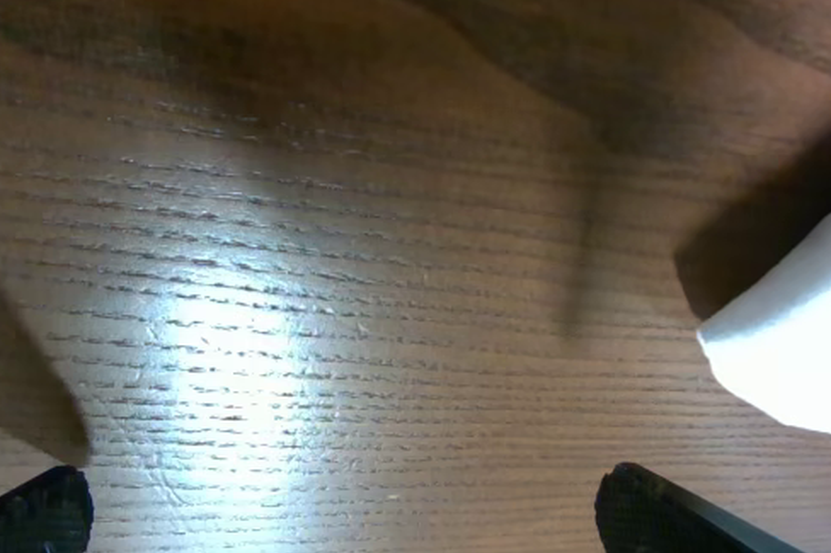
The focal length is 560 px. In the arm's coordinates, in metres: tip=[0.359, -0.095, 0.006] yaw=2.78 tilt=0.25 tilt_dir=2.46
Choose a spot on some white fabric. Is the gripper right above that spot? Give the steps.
White fabric: at (794, 341)
Going straight down, the gripper lands at: (321, 428)
Gap right in the picture ≈ 0.088 m
Gap up in the picture ≈ 0.019 m
Picture right, in the arm's axes = (cos(yaw), sin(yaw)) = (cos(2.78), sin(2.78)) = (-0.935, 0.354)
Picture up, in the arm's axes = (-sin(yaw), cos(yaw)) = (-0.354, -0.935)
Move = gap right · picture right + gap up · picture up = 0.088 · (-0.935, 0.354) + 0.019 · (-0.354, -0.935) = (-0.089, 0.013) m
New position = tip + move = (0.359, -0.095) + (-0.089, 0.013) = (0.270, -0.082) m
Distance to move = √((-0.089)² + 0.013²) = 0.090 m
Lined up (within 0.02 m)? 0.090 ≥ 0.02, so no
